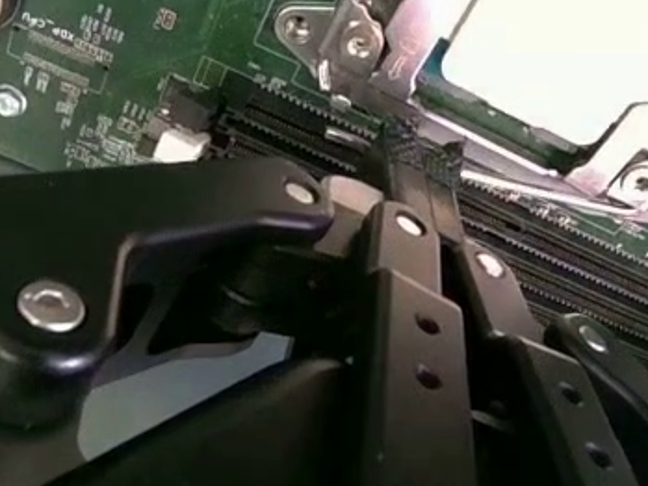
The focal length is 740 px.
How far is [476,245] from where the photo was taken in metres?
0.129

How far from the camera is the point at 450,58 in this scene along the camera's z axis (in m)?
0.145

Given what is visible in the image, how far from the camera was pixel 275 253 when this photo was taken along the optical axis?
106 mm

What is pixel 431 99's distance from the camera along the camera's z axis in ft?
0.509

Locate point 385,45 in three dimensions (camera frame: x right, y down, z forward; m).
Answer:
(0.012, -0.040, 0.147)

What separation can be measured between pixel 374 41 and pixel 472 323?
0.212ft

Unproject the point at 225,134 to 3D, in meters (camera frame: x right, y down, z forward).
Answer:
(-0.020, -0.023, 0.154)

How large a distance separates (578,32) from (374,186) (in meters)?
0.049

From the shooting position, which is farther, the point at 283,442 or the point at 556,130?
the point at 556,130

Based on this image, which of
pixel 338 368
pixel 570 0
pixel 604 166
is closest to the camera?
pixel 338 368

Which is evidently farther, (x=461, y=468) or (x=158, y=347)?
(x=158, y=347)

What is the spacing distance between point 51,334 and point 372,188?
0.249 feet

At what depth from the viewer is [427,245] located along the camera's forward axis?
11.7 cm

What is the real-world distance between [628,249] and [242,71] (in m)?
0.102

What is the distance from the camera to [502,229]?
0.174 m

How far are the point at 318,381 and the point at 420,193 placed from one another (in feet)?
0.195

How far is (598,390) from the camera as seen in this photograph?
108mm

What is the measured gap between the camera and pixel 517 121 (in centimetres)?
15.6

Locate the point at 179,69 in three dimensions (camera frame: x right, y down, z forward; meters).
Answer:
(-0.031, -0.038, 0.160)

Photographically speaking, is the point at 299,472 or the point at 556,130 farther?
the point at 556,130

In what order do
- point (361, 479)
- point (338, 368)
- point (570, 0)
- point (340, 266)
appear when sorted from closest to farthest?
point (361, 479) → point (338, 368) → point (340, 266) → point (570, 0)

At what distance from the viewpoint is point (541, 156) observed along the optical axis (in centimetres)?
16.1

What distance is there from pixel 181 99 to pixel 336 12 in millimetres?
35
